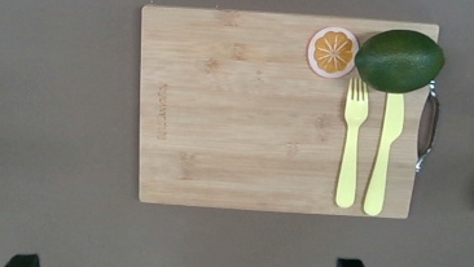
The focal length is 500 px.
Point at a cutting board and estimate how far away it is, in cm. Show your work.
Location: (244, 130)
Opposite edges: (278, 210), (290, 15)
Apparent size = √((290 - 278)² + (210 - 15)²) = 195 px
Real size ≈ 23.5 cm
Distance from the camera = focal length × real size / apparent size = 500 × 23.5 / 195 = 60.3 cm
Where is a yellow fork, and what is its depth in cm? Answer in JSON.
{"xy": [356, 110], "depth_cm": 56.4}
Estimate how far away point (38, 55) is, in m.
0.58
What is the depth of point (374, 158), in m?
0.58
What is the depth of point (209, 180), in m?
0.60
